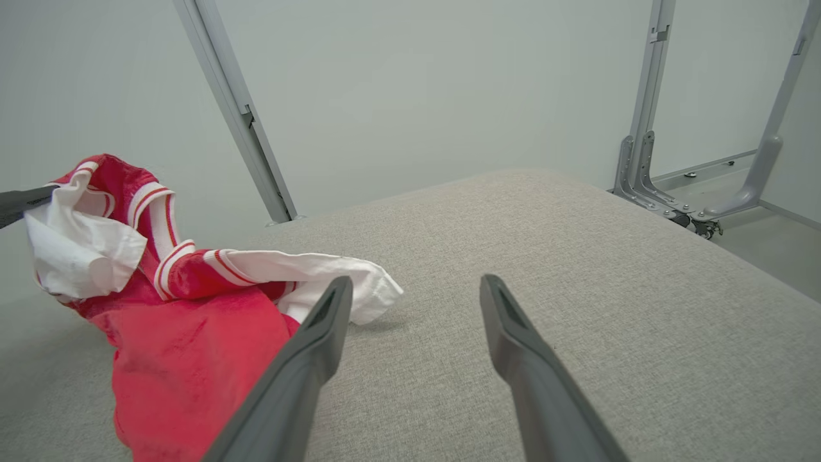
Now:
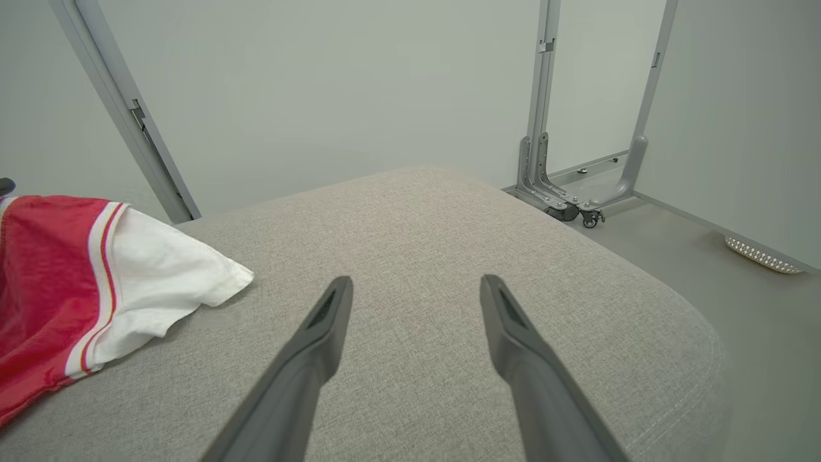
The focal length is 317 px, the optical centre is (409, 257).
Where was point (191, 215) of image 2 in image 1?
[289, 216]
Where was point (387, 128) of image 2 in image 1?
[476, 129]
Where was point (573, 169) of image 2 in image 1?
[680, 172]
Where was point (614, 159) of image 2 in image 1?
[730, 162]
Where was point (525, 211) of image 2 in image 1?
[658, 223]
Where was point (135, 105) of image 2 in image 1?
[246, 110]
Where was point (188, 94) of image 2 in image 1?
[292, 100]
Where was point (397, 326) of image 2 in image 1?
hidden
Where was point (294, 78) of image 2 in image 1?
[389, 81]
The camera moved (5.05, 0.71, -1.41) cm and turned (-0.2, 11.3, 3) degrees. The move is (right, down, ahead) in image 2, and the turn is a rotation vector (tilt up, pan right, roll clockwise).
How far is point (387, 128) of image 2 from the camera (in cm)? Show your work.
Match in image 1: (476, 129)
Lens distortion: small
With the camera's turn undone = (476, 129) rotated by (0.2, -11.3, -3) degrees = (406, 129)
Disparity in x = 406 − 387 = 19 px
Pixels from centre = 406 − 409 = -3 px
Depth = (focal length × move right − pixels from centre × move ahead) ÷ disparity = (317 × 5.05 − (-3) × (-1.41)) ÷ 19 = (1600.85 − 4.23) ÷ 19 = 1596.62 ÷ 19 = 84.0 cm
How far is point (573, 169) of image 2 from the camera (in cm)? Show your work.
Match in image 1: (680, 172)
Lens distortion: too large to triangulate
Depth by eye ≈ 120.5 cm
